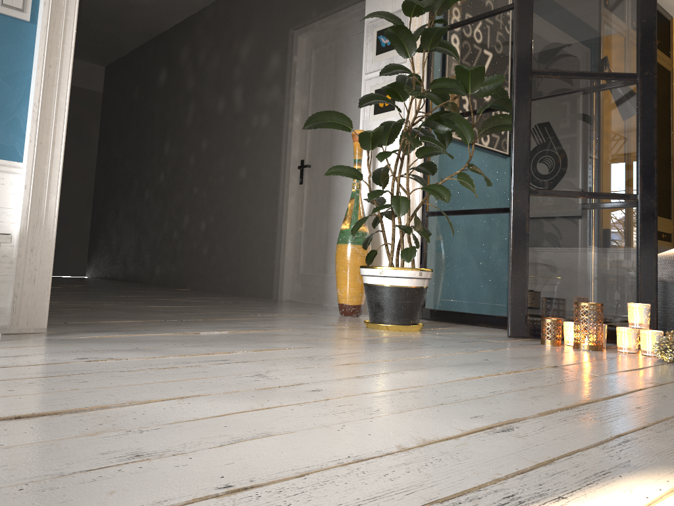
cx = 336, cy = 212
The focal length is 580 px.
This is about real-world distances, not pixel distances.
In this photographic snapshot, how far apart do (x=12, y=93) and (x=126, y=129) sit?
5647 mm

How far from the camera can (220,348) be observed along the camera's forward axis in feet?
6.04

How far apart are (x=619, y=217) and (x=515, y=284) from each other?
22.0 inches

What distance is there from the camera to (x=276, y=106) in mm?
5046

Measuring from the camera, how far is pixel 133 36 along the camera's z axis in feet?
23.5

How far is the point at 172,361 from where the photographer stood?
157 cm

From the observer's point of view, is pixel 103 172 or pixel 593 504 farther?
pixel 103 172

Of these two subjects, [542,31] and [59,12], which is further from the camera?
[542,31]

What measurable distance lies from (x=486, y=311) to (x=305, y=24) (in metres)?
2.92

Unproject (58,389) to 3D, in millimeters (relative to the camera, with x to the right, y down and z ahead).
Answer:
(-562, 355, 1177)

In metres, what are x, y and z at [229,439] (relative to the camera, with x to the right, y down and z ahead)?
(-0.17, 0.35, 0.89)

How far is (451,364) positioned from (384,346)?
1.30 ft

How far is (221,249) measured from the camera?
5.48 m

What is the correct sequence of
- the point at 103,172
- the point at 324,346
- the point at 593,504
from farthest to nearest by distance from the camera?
the point at 103,172 > the point at 324,346 > the point at 593,504

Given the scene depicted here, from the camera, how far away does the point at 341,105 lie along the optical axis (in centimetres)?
461

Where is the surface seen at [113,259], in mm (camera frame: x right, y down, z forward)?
(-2833, 584, 7384)

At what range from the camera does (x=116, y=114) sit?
25.7 feet

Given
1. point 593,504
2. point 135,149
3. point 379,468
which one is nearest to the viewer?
point 593,504

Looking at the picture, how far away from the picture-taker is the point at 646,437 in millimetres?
1033

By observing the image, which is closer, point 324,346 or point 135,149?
point 324,346

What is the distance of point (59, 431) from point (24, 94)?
1643 mm

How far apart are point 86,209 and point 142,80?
210 cm

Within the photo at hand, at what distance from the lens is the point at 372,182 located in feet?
12.2
